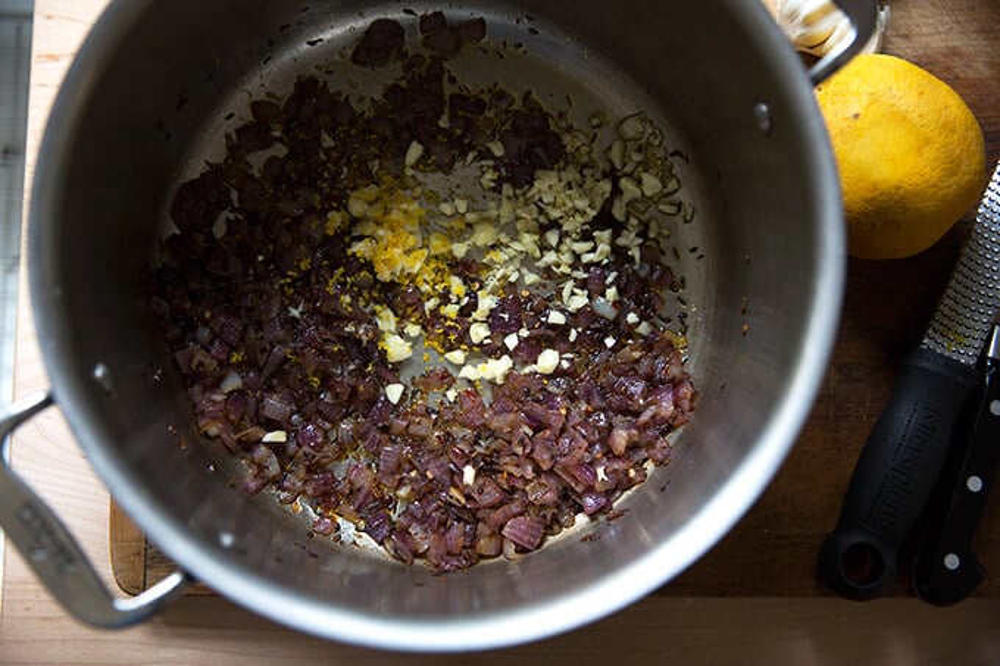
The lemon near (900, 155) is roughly 75 mm across.
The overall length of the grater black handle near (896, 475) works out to 102 mm.
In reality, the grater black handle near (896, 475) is 32 mm wide.
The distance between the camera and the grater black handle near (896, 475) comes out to 542 mm.
